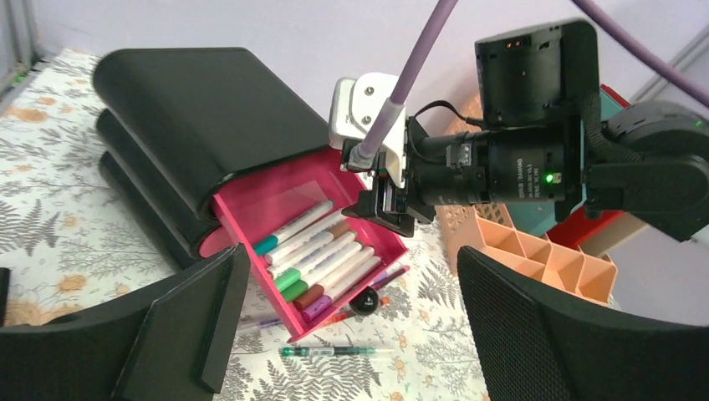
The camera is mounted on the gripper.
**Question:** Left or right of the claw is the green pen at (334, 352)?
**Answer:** Left.

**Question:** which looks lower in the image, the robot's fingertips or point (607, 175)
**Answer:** The robot's fingertips.

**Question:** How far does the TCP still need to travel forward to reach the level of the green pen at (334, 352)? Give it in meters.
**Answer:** 0.057 m.

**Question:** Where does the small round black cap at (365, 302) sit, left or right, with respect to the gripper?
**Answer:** Right.

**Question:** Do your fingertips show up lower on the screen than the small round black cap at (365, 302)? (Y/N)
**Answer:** N.

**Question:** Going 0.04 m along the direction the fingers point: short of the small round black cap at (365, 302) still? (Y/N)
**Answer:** Y.

